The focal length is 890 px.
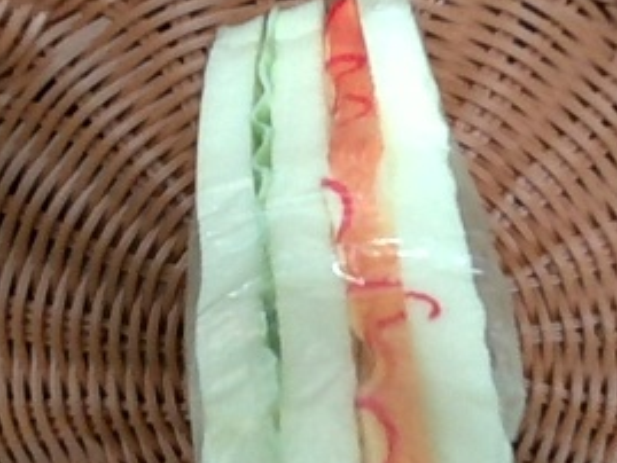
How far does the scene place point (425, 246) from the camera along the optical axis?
0.154 metres

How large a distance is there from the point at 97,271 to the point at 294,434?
0.366 ft

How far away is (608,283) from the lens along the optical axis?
0.732 feet

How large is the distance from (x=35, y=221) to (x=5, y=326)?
2.9 centimetres

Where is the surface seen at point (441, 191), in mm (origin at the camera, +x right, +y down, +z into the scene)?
(24, -7, 161)

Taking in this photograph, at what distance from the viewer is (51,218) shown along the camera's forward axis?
23.2cm

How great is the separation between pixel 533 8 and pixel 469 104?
0.029m

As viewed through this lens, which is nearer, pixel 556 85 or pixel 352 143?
pixel 352 143

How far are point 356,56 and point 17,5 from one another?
87 mm

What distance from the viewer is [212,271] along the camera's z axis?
0.530 feet

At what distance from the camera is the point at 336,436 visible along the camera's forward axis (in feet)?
0.446

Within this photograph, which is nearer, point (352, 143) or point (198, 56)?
point (352, 143)

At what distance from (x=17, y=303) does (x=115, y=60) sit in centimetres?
6.8

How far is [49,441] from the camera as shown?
23.9 cm

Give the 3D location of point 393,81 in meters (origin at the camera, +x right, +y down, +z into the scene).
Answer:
(0.017, -0.030, 0.176)

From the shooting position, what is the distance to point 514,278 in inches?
8.87

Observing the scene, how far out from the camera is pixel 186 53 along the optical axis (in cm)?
22.3

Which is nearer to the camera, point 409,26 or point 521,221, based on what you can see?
point 409,26

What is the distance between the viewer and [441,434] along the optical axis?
5.32 inches

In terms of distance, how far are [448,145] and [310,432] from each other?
0.063 m

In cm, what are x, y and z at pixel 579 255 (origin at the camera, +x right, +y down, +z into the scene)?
(6.9, 0.6, 22.2)
